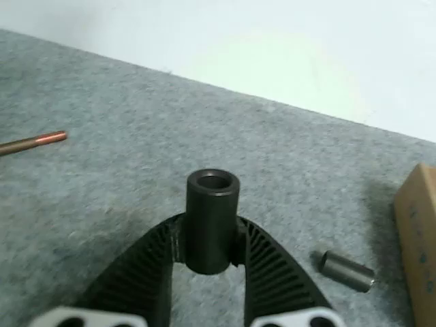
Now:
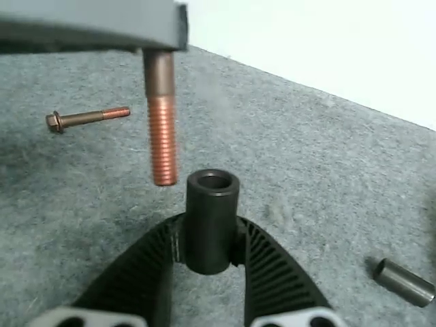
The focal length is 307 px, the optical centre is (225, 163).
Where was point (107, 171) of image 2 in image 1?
[41, 199]
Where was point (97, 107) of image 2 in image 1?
[30, 134]
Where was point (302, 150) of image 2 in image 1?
[246, 156]
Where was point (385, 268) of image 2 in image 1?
[328, 260]
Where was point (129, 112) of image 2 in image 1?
[65, 135]
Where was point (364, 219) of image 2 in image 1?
[308, 216]
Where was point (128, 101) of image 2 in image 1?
[64, 124]
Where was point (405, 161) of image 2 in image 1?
[343, 157]
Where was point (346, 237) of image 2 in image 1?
[292, 235]
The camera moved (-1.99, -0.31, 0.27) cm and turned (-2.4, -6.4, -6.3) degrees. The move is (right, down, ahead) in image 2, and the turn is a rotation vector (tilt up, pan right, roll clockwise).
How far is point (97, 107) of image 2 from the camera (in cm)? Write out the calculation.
In image 1: (30, 134)
Lens distortion: small
Without the rotation = (30, 134) rotated by (2.4, 6.4, 6.3) degrees = (79, 105)
Parallax in x = 79 - 97 = -18 px
Pixels from centre = 79 - 225 = -146 px
Depth = (focal length · move right - pixels from centre · move ahead) / parallax = (307 · (-1.99) - (-146) · 0.27) / (-18) = (-610.93 - (-39.42)) / (-18) = -571.51 / (-18) = 31.8 cm
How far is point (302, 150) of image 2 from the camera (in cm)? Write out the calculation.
In image 1: (246, 156)
Lens distortion: small
Without the rotation = (246, 156) rotated by (2.4, 6.4, 6.3) degrees = (282, 147)
Parallax in x = 282 - 302 = -20 px
Pixels from centre = 282 - 225 = 57 px
Depth = (focal length · move right - pixels from centre · move ahead) / parallax = (307 · (-1.99) - 57 · 0.27) / (-20) = (-610.93 - 15.39) / (-20) = -626.32 / (-20) = 31.3 cm
